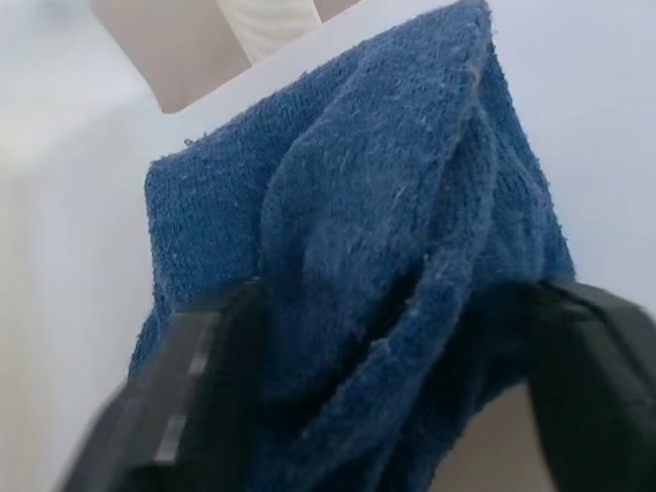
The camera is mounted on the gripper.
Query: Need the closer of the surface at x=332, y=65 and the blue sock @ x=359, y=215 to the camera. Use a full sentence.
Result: When the surface at x=332, y=65 and the blue sock @ x=359, y=215 are compared by distance to the camera, the closer is the blue sock @ x=359, y=215.
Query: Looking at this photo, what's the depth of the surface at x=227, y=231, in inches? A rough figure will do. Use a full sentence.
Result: From where the picture was taken, the surface at x=227, y=231 is about 4 in away.
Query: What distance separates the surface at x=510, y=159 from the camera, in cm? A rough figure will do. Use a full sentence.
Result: Along the camera's viewing axis, the surface at x=510, y=159 is 9 cm out.
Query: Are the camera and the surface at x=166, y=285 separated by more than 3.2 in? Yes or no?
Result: Yes.
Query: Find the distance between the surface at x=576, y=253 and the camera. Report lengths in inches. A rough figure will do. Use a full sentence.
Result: The surface at x=576, y=253 lies at roughly 4 in from the camera.
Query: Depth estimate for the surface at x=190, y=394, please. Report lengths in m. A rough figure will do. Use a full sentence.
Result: From where the picture was taken, the surface at x=190, y=394 is about 0.06 m away.
